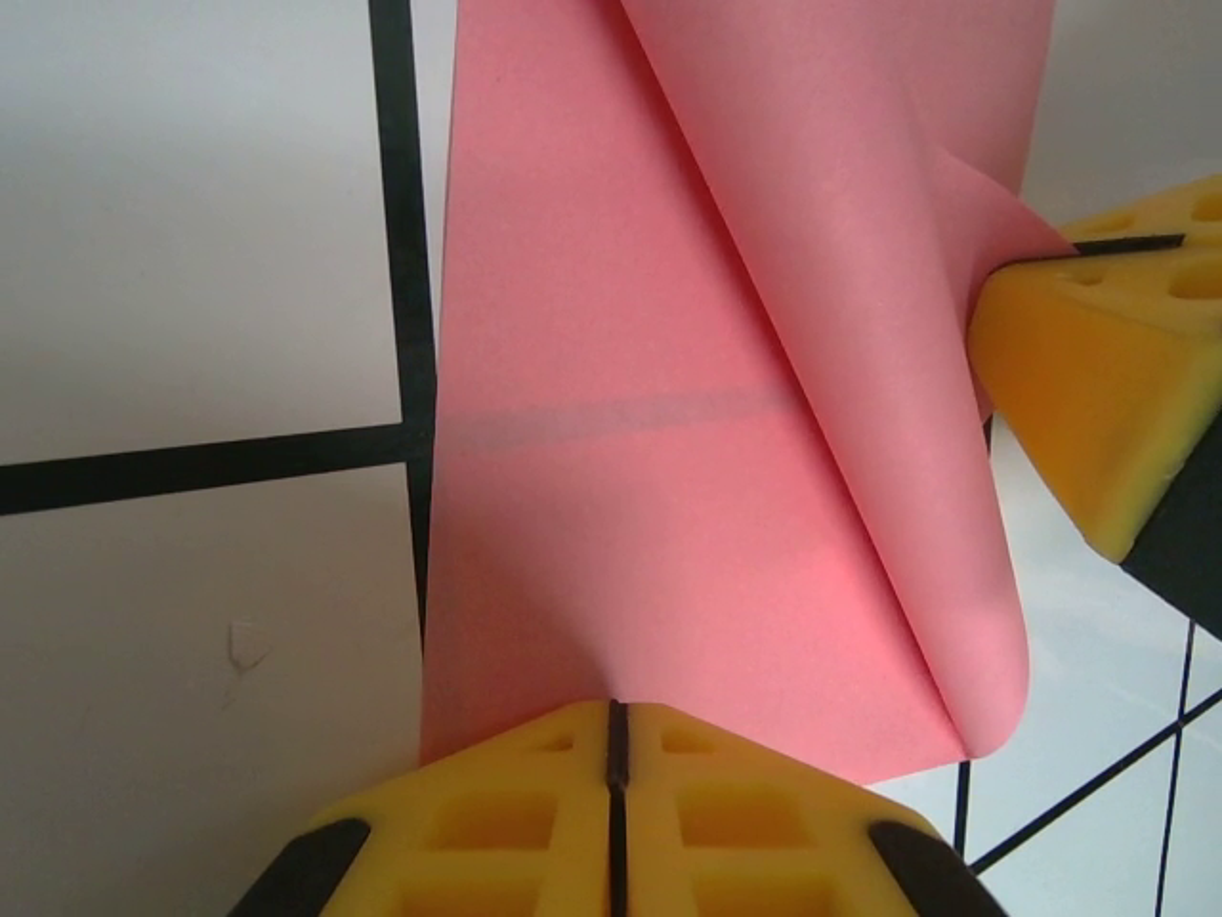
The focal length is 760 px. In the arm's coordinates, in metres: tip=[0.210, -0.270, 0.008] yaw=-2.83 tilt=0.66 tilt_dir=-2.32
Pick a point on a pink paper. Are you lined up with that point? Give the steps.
Pink paper: at (711, 514)
Spot straight below the gripper: (610, 731)
Offset right in the picture ≈ 0.015 m
Offset up in the picture ≈ 0.027 m
Picture right, in the arm's axes = (cos(yaw), sin(yaw)) = (cos(-2.83), sin(-2.83)) = (-0.952, -0.307)
Picture up, in the arm's axes = (-sin(yaw), cos(yaw)) = (0.307, -0.952)
Move = offset right · picture right + offset up · picture up = 0.015 · (-0.952, -0.307) + 0.027 · (0.307, -0.952) = (-0.006, -0.030) m
Goal = tip + move = (0.210, -0.270) + (-0.006, -0.030) = (0.204, -0.300) m
Distance to move = √((-0.006)² + (-0.030)²) = 0.031 m
Lined up (within 0.02 m)? 0.031 ≥ 0.02, so no
